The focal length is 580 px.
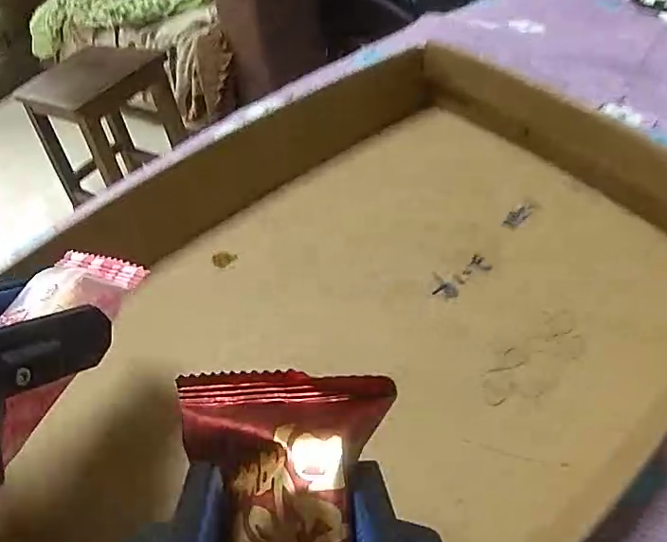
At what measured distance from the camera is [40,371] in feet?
0.420

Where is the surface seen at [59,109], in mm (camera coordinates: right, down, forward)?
(-585, -364, 1133)

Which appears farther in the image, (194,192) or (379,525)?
(194,192)

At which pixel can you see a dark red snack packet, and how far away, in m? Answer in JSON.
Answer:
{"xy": [289, 523], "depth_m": 0.099}

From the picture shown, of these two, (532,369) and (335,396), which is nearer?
(335,396)

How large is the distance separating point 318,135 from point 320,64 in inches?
47.94

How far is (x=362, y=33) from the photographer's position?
1.289 meters

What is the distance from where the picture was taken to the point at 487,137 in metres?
0.288

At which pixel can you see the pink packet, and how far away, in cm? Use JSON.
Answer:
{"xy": [76, 281], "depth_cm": 16.0}

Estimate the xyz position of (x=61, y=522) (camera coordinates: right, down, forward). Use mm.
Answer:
(-91, 84, 167)

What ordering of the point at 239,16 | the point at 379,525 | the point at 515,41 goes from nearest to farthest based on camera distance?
the point at 379,525 < the point at 515,41 < the point at 239,16

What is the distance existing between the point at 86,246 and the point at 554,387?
19.1cm

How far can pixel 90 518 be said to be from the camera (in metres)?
0.167

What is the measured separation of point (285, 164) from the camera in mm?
278

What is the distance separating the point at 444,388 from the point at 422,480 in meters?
0.034

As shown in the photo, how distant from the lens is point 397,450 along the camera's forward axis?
6.90 inches

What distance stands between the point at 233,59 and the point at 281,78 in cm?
14.9

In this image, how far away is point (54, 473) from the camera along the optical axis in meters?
0.181

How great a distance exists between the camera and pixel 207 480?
0.322 feet
